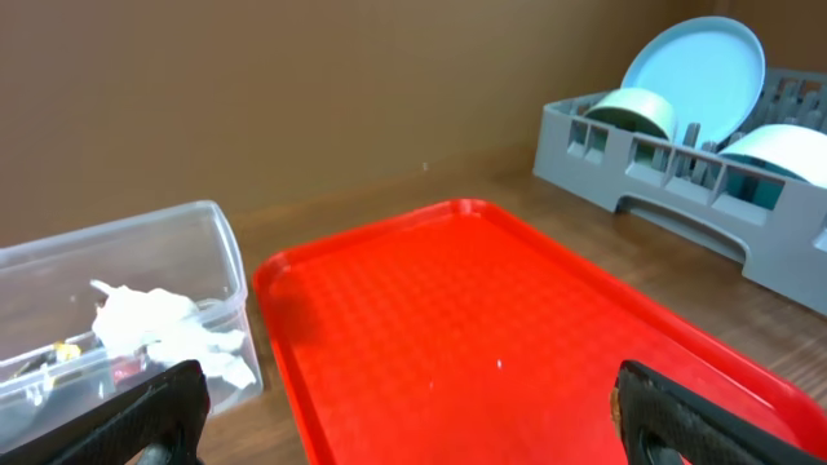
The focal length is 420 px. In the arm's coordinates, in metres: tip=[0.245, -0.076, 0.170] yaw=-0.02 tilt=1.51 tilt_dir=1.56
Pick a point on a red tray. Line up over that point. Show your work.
Red tray: at (455, 333)
Spot straight below the gripper: below the picture
Gap right in the picture ~ 0.023 m
Gap up in the picture ~ 0.203 m
Picture right, in the arm's axes = (cos(yaw), sin(yaw)) = (cos(-0.02), sin(-0.02)) = (1.000, -0.020)
Picture up, in the arm's axes = (-sin(yaw), cos(yaw)) = (0.020, 1.000)
Move = gap right * picture right + gap up * picture up = 0.023 * (1.000, -0.020) + 0.203 * (0.020, 1.000) = (0.027, 0.203) m
New position = tip + move = (0.245, -0.076) + (0.027, 0.203) = (0.272, 0.127) m
Distance to move = sqrt(0.027**2 + 0.203**2) = 0.205 m
Lined up before moving (within 0.02 m)? 0.205 >= 0.02, so no
